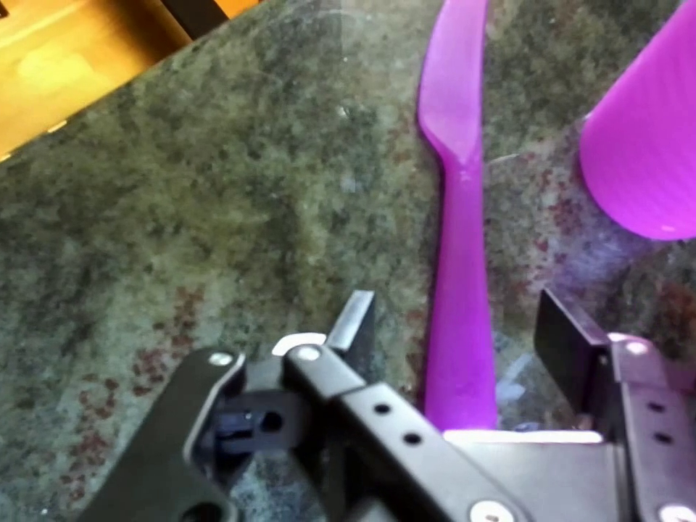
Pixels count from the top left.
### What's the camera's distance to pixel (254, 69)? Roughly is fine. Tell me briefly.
The range from the camera to pixel (254, 69) is 7 in.

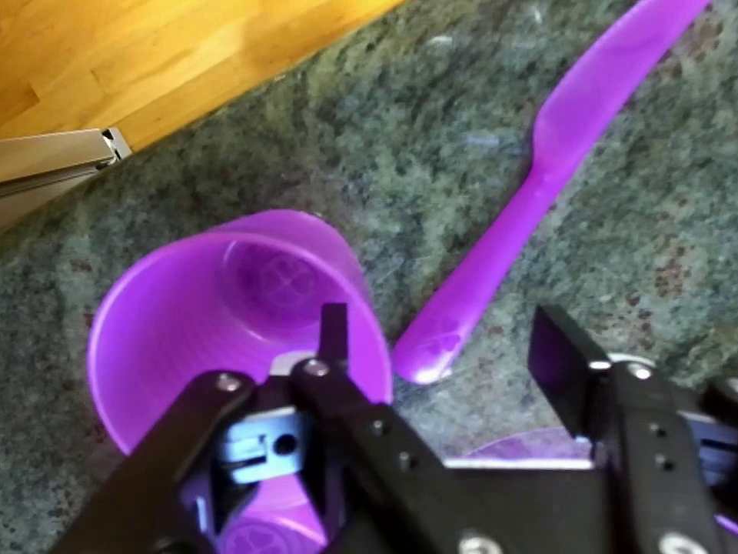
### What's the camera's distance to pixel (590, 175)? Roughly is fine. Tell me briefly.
The range from the camera to pixel (590, 175) is 8 in.

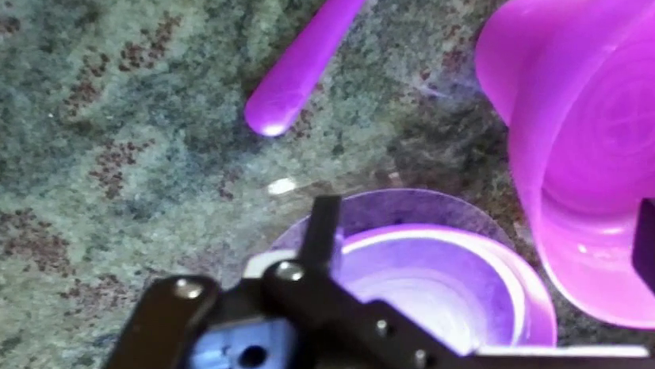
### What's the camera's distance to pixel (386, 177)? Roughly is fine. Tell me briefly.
The range from the camera to pixel (386, 177) is 12 in.

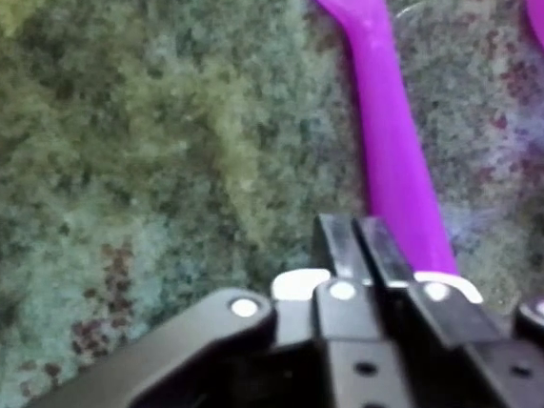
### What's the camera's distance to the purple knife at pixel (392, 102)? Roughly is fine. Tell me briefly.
The range from the camera to the purple knife at pixel (392, 102) is 8 in.

